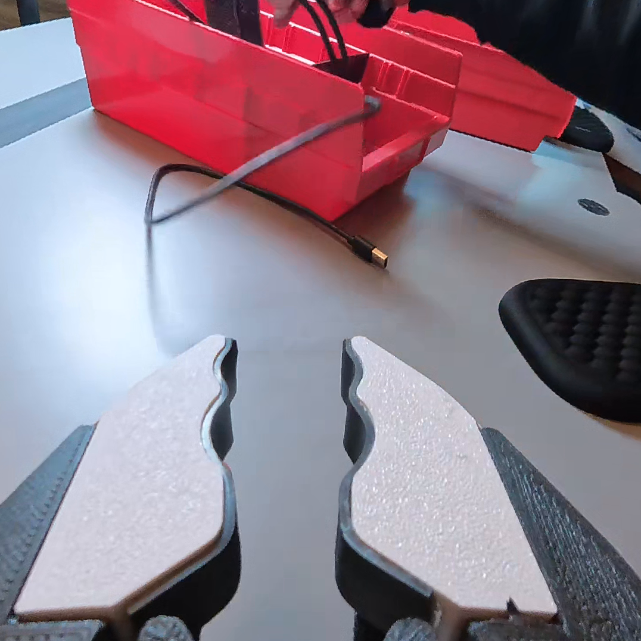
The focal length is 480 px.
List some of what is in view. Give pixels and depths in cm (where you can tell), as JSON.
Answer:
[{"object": "black padded armrest", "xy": [635, 355], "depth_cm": 32.4}, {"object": "thin black USB cable", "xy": [263, 191]}]

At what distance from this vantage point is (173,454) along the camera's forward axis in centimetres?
8.3

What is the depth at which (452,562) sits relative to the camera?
66mm

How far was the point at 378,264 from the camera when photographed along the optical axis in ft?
1.226

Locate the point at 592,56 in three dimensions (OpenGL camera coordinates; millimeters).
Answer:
(201, 192, -403)

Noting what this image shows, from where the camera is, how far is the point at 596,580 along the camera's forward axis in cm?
6.5

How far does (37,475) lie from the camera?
7.6 cm

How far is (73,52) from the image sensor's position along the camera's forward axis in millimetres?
572

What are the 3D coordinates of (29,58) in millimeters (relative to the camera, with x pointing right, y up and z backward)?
(-313, 272, -529)

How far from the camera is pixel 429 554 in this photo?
6.7 cm

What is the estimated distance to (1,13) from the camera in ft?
9.437
